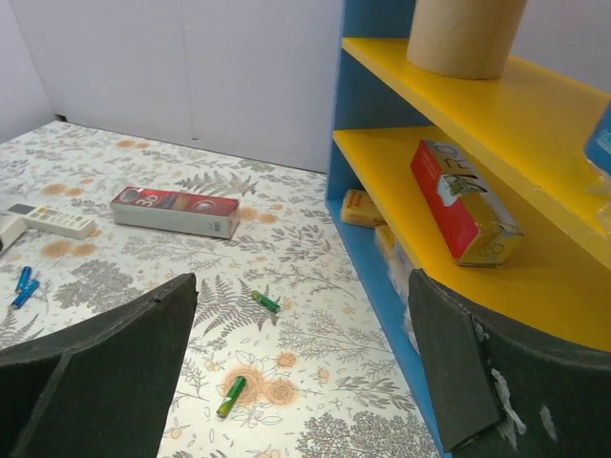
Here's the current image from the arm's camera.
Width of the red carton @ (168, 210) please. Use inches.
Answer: Approximately 2.5 inches.
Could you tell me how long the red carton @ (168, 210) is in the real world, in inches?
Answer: 7.9 inches.
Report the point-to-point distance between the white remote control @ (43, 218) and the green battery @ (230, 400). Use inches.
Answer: roughly 16.9 inches
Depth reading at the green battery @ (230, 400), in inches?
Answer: The green battery @ (230, 400) sits about 15.0 inches away.
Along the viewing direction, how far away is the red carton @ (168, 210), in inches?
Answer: 22.6 inches, roughly.
